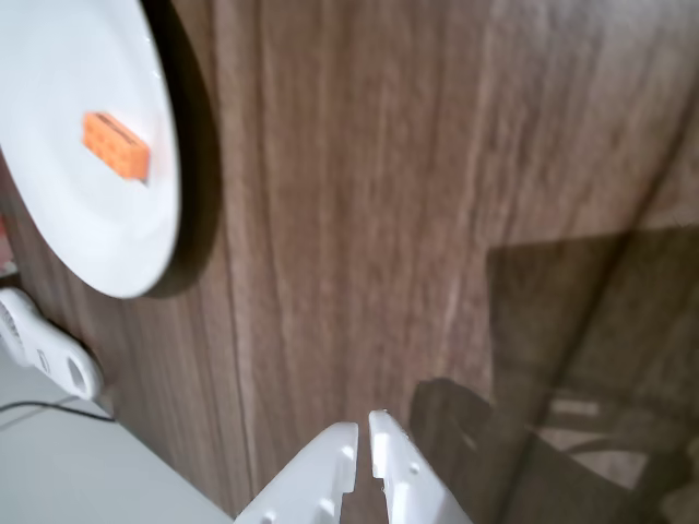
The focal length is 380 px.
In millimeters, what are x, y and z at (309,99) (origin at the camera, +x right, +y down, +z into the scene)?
(-3, -66, 134)

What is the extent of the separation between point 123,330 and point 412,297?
0.252m

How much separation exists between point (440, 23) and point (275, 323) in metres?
0.133

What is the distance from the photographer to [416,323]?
0.449 ft

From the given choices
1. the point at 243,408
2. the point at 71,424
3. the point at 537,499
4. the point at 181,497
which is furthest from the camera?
the point at 71,424

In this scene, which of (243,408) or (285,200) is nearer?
(285,200)

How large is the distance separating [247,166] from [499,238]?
10.5cm

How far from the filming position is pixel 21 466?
394 millimetres

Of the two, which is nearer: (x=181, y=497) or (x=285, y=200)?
(x=285, y=200)

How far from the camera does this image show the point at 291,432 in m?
0.207

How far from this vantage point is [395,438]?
90mm

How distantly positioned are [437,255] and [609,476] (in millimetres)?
84

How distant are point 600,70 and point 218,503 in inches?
13.42

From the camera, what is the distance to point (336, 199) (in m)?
0.140

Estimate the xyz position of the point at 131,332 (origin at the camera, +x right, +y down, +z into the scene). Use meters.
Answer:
(-0.145, 0.035, 0.294)

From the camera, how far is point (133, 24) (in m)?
0.146

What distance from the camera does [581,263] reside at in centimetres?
10.1

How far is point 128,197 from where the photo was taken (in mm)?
217

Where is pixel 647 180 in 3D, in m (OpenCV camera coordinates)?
(0.076, -0.025, 0.087)

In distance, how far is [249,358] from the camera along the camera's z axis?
0.683 feet

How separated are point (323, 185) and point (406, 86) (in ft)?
0.142

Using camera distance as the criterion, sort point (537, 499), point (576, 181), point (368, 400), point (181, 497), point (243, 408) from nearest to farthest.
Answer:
1. point (576, 181)
2. point (537, 499)
3. point (368, 400)
4. point (243, 408)
5. point (181, 497)

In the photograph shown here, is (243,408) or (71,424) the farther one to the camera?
(71,424)
